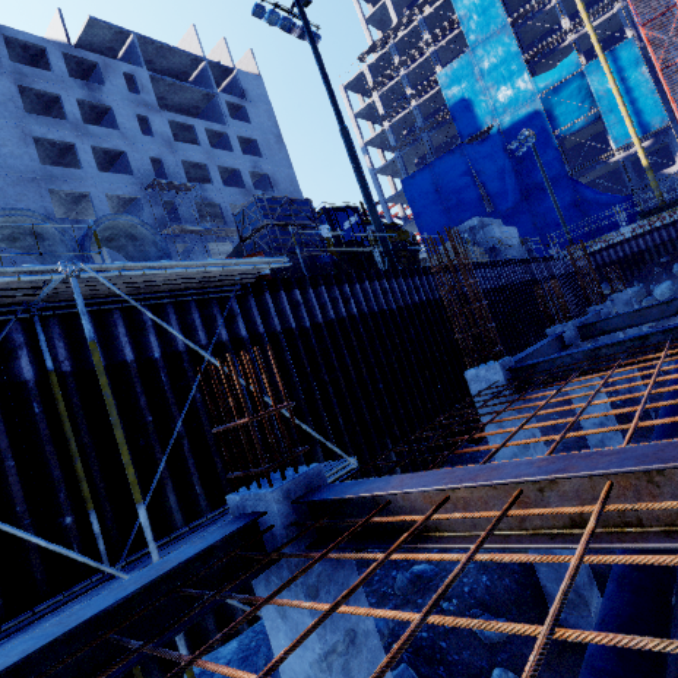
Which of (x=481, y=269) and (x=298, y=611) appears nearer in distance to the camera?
(x=298, y=611)

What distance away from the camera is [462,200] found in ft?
166

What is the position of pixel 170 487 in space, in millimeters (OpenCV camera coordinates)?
(-2746, 2395, 7502)

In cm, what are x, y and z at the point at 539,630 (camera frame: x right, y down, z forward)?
(64, 94, 154)

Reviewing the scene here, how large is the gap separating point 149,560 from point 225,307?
4876 mm

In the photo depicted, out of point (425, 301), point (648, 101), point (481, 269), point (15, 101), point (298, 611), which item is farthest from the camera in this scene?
point (648, 101)

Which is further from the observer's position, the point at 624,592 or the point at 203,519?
the point at 203,519

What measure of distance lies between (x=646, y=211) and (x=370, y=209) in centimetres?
3305

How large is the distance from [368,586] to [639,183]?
1841 inches

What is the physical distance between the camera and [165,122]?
41.1m

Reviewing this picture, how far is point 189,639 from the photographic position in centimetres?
714

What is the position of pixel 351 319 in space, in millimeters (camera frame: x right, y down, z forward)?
(315, -547, 12634)

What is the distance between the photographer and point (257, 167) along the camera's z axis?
4864cm

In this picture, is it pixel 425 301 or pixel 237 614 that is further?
pixel 425 301

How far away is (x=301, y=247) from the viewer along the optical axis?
1332cm

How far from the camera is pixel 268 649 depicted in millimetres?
6113

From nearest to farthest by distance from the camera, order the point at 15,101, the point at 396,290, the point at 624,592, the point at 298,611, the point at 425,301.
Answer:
the point at 298,611
the point at 624,592
the point at 396,290
the point at 425,301
the point at 15,101

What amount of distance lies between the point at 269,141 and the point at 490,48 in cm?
2416

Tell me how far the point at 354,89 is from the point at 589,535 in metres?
68.2

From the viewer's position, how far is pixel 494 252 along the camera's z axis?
84.2 feet

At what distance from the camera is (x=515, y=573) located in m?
8.30

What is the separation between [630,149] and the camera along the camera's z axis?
42.9m

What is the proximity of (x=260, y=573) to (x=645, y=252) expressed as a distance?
138 feet
